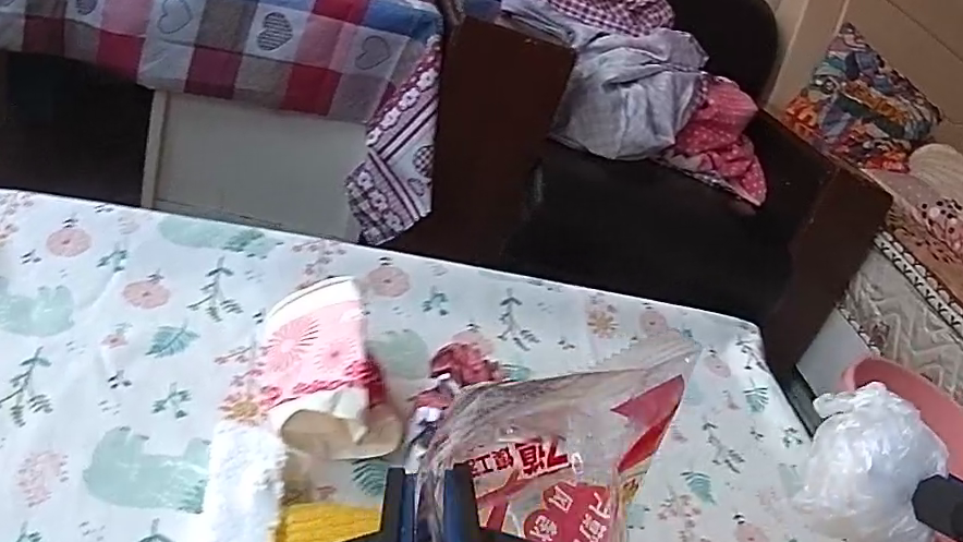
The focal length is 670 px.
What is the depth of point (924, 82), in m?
1.485
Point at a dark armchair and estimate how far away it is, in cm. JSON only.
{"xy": [620, 226], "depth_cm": 104.8}
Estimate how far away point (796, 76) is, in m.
1.486
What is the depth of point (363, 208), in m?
1.020
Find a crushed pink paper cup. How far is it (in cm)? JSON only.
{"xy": [324, 388], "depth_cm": 25.2}
